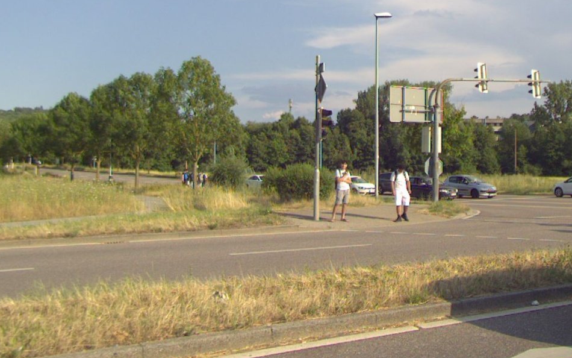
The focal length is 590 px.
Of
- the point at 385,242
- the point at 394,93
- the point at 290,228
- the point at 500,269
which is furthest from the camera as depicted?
the point at 394,93

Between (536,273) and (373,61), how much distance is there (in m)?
18.7

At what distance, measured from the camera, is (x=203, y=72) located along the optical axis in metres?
38.1

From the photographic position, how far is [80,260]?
9.45 m

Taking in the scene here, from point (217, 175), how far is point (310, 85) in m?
18.1

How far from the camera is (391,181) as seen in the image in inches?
671

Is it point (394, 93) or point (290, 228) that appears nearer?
point (290, 228)

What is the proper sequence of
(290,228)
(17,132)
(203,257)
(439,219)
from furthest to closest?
(17,132) > (439,219) > (290,228) > (203,257)

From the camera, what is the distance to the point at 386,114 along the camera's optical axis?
25342 millimetres

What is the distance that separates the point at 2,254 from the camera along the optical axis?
1047 cm

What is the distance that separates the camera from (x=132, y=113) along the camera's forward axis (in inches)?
1852

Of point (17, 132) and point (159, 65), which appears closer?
point (159, 65)

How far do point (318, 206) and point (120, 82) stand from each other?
31644mm

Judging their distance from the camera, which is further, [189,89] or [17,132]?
[17,132]

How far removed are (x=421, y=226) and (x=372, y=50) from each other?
11911 millimetres

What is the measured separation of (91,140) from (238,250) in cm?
4899

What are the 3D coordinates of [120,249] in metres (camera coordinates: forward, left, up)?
(10.79, 2.88, -1.17)

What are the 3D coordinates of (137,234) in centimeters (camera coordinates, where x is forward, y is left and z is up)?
(1330, 320, -115)

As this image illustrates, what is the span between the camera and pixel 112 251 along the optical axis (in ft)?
34.8

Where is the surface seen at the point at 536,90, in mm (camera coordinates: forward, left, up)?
(28339, -12437, 4199)

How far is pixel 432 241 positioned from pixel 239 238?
3.85m

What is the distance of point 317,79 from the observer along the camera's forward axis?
16.7 meters

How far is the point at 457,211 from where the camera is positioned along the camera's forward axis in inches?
758
